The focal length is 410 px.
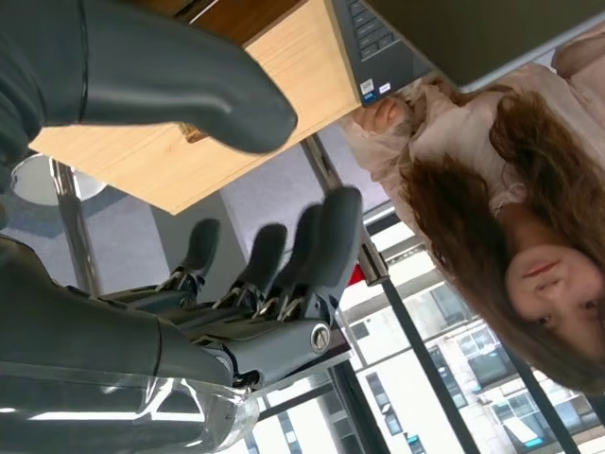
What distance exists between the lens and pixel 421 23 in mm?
227

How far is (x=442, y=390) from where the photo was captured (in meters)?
2.890

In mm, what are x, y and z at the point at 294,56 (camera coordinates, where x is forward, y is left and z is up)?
(450, 9, 188)

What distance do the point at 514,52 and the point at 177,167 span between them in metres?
0.438

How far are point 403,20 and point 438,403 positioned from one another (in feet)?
10.170

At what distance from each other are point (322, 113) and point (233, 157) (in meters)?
0.139

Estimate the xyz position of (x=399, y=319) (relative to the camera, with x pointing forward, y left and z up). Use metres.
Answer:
(3.168, -0.744, -0.713)

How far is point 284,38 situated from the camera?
0.424m

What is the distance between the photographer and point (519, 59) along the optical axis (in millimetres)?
185

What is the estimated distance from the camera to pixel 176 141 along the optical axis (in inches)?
19.31

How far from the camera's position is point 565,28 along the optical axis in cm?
18.2

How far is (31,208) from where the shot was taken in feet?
5.092

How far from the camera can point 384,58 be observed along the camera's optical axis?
1.623 feet

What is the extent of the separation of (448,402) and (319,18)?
9.804 ft

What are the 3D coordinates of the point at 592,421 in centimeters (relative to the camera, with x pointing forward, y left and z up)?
(246.9, -172.3, -115.9)

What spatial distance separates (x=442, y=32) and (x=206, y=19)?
136 millimetres

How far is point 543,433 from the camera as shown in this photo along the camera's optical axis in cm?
258.6
